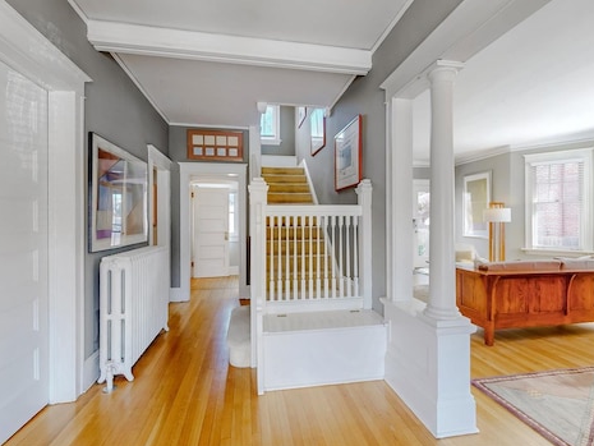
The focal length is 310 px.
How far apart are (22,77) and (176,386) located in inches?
82.3

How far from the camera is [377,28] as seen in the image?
2150 mm

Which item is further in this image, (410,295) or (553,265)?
(553,265)

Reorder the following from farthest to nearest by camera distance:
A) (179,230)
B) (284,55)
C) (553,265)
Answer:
(179,230)
(553,265)
(284,55)

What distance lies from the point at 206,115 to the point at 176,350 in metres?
2.67

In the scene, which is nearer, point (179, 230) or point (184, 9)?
point (184, 9)

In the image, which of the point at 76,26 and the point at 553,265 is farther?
the point at 553,265

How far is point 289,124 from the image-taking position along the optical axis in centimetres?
667

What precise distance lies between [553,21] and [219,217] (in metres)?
5.60

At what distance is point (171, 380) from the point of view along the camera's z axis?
224cm

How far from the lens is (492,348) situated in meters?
2.82

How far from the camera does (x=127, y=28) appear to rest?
2.10 metres

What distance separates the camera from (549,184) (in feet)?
17.3

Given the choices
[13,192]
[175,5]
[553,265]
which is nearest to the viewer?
[13,192]

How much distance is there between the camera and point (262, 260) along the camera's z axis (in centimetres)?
227

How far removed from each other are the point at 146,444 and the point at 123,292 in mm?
1027

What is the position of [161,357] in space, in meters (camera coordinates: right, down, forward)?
(-1.14, 1.13, 2.61)

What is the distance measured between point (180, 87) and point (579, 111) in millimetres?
4715

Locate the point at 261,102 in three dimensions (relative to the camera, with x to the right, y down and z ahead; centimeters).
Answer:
(-38, -128, 324)

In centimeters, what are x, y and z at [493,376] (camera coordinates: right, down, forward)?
(148, 115, 228)

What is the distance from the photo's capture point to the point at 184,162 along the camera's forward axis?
4.19 m

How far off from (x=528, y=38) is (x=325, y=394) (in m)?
2.92

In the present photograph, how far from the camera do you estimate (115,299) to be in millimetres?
2163
